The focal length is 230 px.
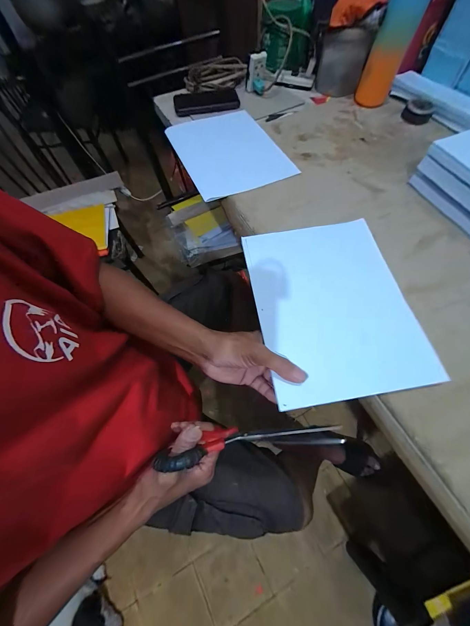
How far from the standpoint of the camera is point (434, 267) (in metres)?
0.372

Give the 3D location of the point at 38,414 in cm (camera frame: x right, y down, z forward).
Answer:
(-19.4, 10.0, 22.9)

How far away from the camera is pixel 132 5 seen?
0.874 meters

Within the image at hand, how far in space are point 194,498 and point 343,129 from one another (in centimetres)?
81.9

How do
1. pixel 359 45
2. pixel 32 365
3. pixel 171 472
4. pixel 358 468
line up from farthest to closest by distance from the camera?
pixel 358 468
pixel 359 45
pixel 171 472
pixel 32 365

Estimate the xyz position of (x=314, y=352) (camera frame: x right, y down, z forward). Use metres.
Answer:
(0.106, 0.053, 0.312)

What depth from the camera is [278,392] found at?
0.971 ft

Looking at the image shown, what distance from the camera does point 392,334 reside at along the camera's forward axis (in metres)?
0.315

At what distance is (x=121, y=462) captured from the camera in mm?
310

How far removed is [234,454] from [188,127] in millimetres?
752

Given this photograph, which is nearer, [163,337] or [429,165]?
[163,337]

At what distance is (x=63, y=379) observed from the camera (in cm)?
25.0

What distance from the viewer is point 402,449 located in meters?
0.288

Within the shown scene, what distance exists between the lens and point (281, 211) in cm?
44.3

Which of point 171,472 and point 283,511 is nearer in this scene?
point 171,472

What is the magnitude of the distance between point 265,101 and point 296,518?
3.100 feet

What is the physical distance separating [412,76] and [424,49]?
3.06 inches

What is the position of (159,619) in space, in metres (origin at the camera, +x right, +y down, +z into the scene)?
(-0.236, 0.962, 0.729)

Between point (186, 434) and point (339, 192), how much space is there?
1.590 feet

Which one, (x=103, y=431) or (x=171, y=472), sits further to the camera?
(x=103, y=431)

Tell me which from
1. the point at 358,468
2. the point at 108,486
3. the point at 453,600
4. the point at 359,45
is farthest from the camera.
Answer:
the point at 358,468

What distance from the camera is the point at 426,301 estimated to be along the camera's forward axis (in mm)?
353

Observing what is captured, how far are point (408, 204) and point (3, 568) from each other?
0.700m
